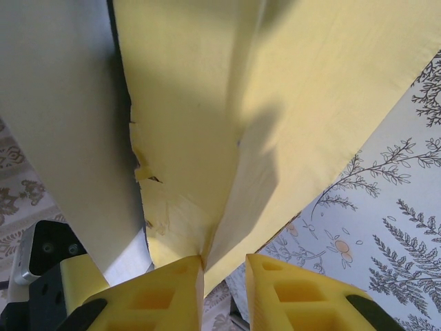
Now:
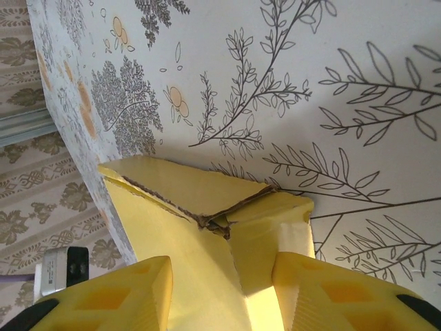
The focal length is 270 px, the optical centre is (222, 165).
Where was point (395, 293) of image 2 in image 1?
on the gripper
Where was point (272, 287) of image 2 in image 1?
moved
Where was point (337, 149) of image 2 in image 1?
out of view
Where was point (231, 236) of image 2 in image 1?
moved
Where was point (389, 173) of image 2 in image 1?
out of view
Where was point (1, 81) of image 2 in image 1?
out of view
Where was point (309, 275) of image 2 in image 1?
on the gripper
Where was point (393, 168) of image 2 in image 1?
out of view
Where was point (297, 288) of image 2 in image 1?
on the gripper
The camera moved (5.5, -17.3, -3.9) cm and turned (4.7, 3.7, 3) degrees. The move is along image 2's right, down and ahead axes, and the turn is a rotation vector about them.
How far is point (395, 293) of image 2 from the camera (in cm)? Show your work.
In image 1: it moves with the camera, so can't triangulate
Estimated depth ≈ 6.3 cm
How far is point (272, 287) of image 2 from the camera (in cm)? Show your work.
In image 1: it moved, so can't triangulate
Estimated depth ≈ 9.2 cm
